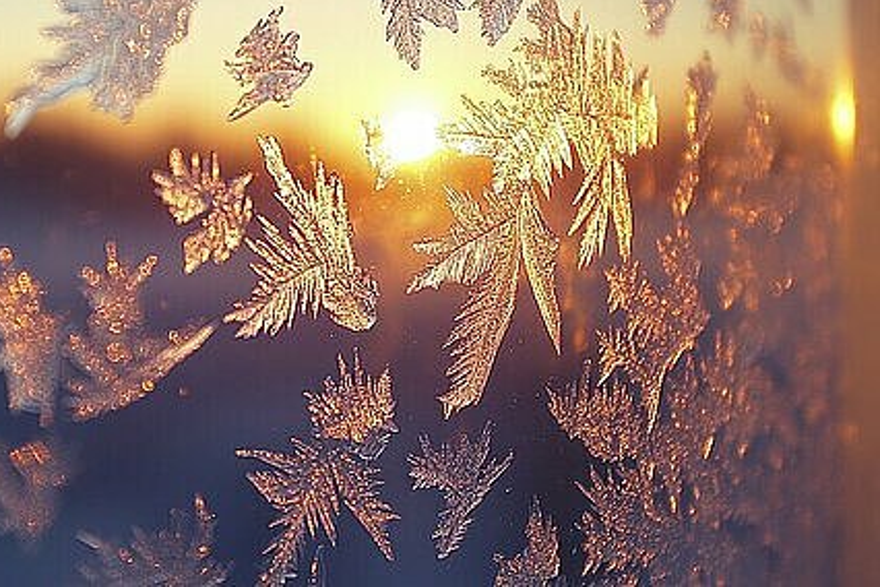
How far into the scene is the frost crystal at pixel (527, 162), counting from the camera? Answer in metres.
0.214 metres

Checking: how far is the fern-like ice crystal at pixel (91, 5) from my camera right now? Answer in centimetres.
19.9 centimetres

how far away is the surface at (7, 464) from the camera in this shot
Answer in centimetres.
19.8 centimetres

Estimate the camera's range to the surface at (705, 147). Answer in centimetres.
23.1 centimetres

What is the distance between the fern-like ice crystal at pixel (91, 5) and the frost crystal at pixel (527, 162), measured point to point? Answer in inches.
1.4 inches

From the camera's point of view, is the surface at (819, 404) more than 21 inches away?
no

